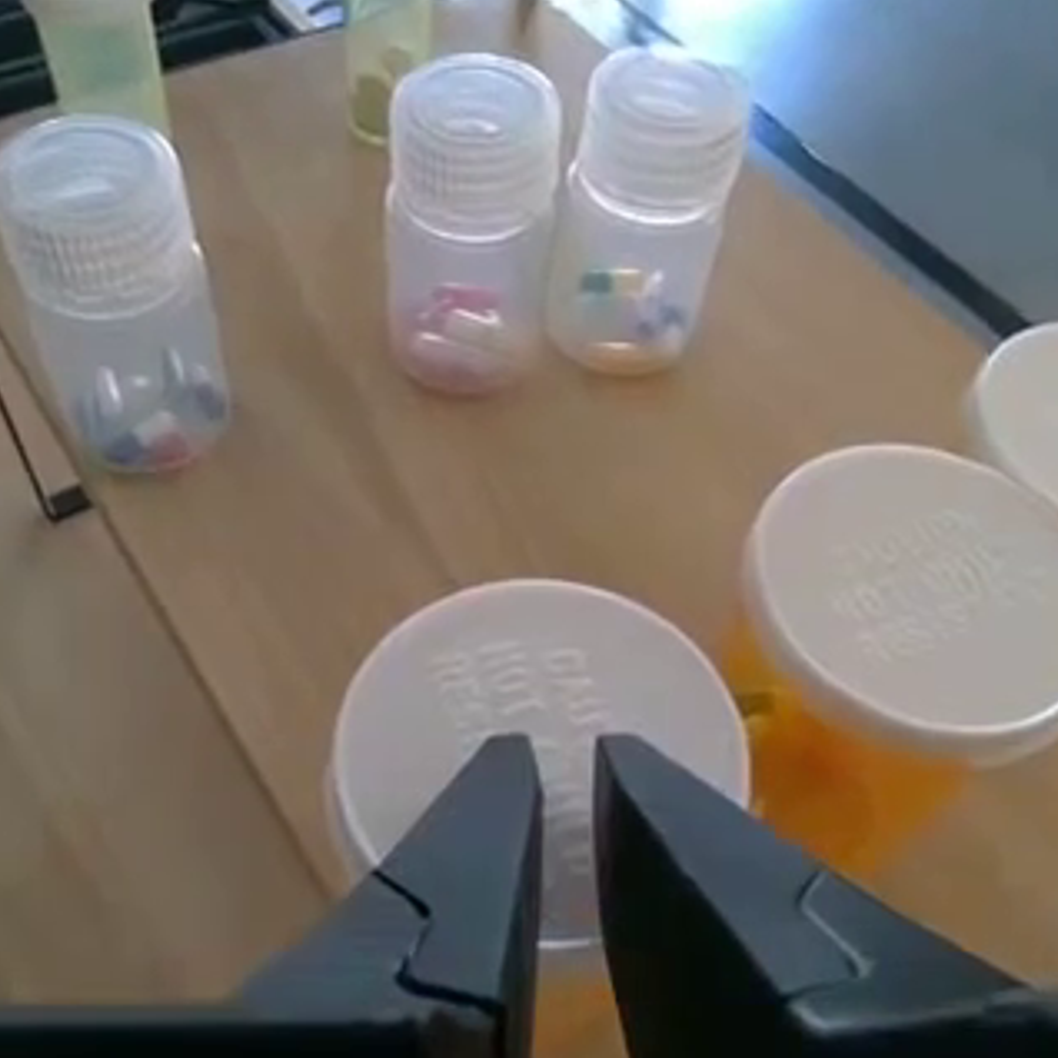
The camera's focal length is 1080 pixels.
direction to move the bottle at (x=91, y=204) to reach the white cap at (x=926, y=597), left or right: right
In image terms, the vertical direction the white cap at (x=926, y=597) must move to reach the bottle at (x=91, y=204) is up.
